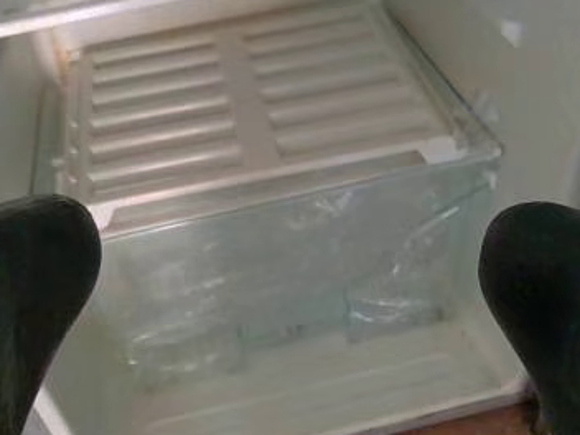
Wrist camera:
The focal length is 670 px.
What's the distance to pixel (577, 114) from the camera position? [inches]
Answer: 16.6 in
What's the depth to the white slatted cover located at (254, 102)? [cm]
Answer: 54.9 cm
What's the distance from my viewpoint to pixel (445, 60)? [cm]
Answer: 57.3 cm
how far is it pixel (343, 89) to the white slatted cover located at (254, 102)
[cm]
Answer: 7.3 cm
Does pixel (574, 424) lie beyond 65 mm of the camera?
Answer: Yes
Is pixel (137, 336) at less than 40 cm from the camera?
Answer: No
